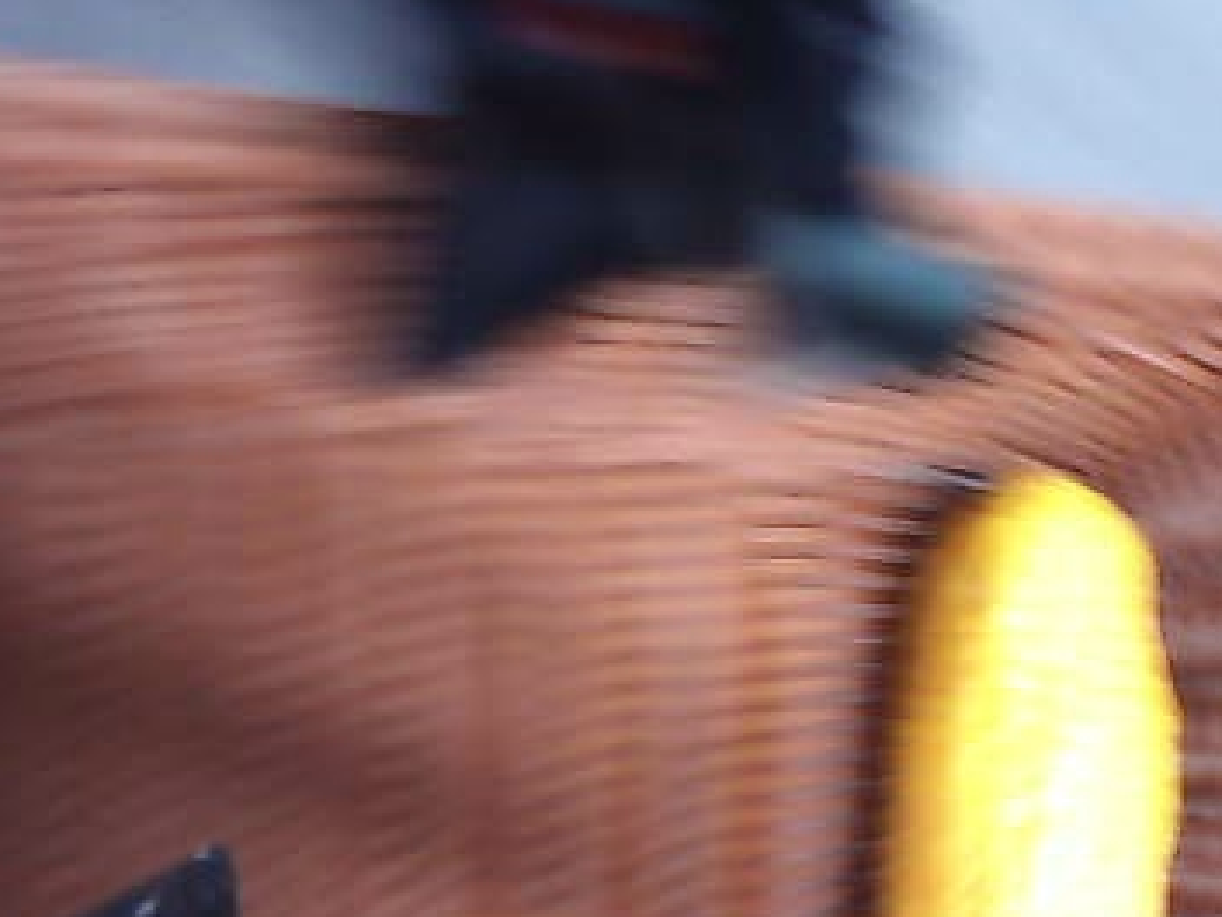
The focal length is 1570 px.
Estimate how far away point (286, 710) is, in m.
0.260
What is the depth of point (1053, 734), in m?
0.271
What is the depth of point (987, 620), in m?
0.274
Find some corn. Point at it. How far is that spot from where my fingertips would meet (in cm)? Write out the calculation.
Where the fingertips would meet: pixel (767, 897), depth: about 13.3 cm
Corn: pixel (1022, 890), depth: about 26.6 cm
Ahead = object depth - fingertip depth = 26.6 - 13.3 = 13.3 cm
Right of the fingertips: about 4.3 cm
Down from the fingertips: about 2.6 cm
Distance = sqrt(ahead^2 + right^2 + down^2) = sqrt(13.3^2 + 4.3^2 + 2.6^2) = 14.2 cm
